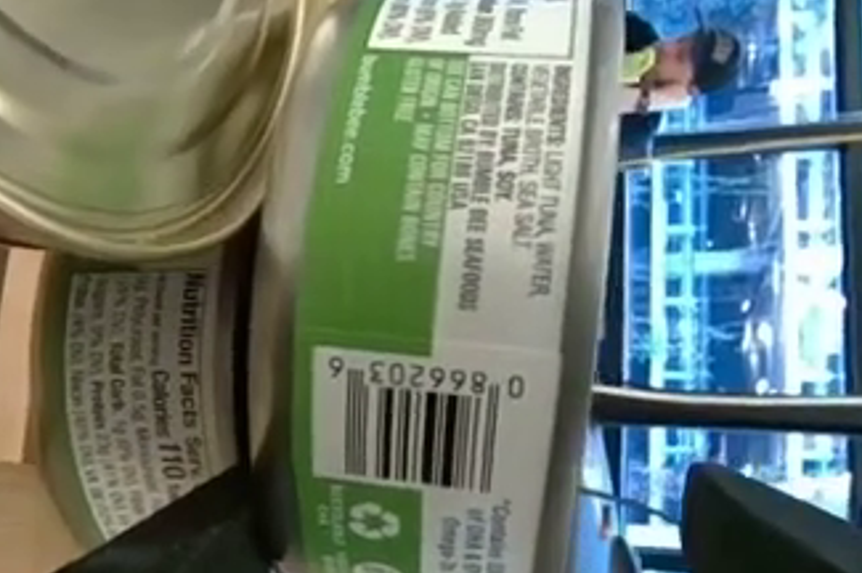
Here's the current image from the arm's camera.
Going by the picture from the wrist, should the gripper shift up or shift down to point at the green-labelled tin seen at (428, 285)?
up
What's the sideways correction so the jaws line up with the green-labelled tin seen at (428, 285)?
left by 4 millimeters
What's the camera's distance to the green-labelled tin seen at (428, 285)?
approx. 87 millimeters
